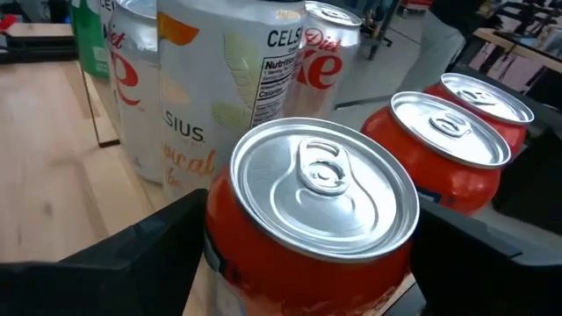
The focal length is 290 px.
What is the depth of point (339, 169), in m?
0.087
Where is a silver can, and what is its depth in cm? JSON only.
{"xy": [132, 34], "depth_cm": 14.3}
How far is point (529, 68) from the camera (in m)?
2.966
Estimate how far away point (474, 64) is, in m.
2.386
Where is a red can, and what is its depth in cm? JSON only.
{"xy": [450, 149], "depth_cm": 11.3}
